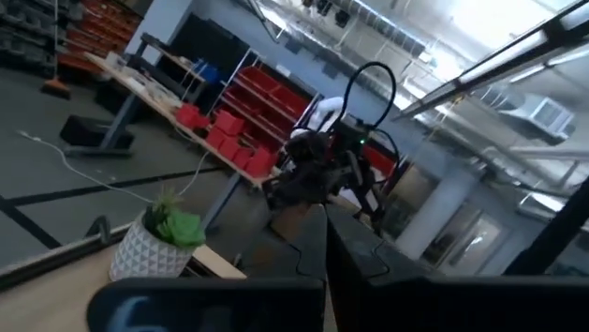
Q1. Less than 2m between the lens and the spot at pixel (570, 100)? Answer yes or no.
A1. No

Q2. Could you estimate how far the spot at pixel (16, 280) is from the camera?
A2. 0.46m

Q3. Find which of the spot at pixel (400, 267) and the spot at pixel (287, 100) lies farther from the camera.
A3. The spot at pixel (287, 100)

